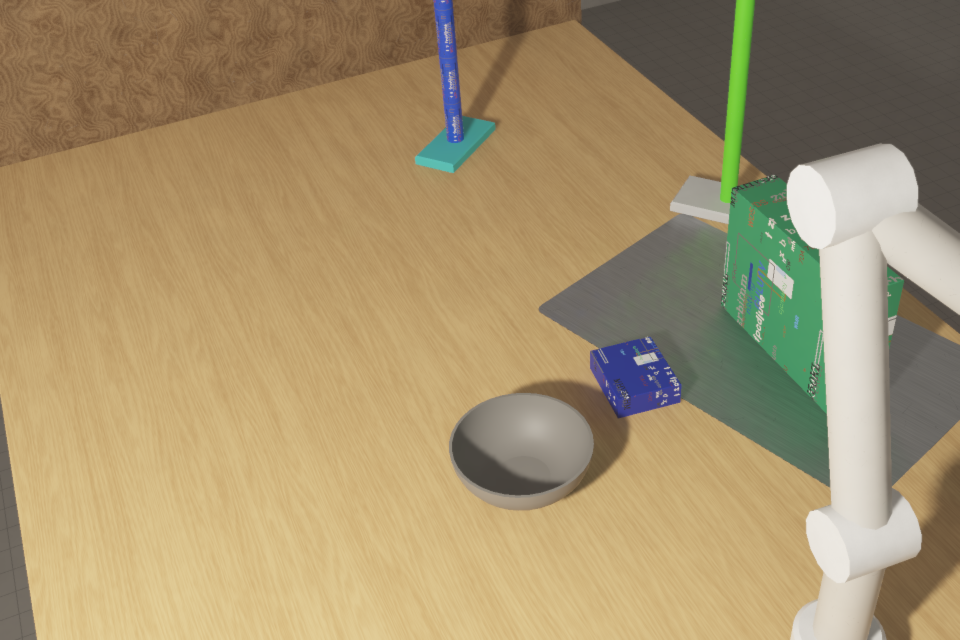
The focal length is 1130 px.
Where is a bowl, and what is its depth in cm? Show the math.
Position in the image: (521, 450)
Edge pixels: (449, 452), (592, 452)
Size in the image = 592 - 449 = 143 px
Real size ≈ 13.9 cm
Depth = focal length * real size / size in the image = 1130 * 13.9 / 143 = 109.8 cm
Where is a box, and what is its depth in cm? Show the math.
Position in the image: (635, 377)
Edge pixels: (600, 385), (670, 367)
Size in the image = sqrt((670 - 600)^2 + (385 - 367)^2) = 72 px
Real size ≈ 7.6 cm
Depth = focal length * real size / size in the image = 1130 * 7.6 / 72 = 119.3 cm
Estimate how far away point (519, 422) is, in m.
1.15
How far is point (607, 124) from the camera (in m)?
1.64
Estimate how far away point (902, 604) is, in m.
0.98
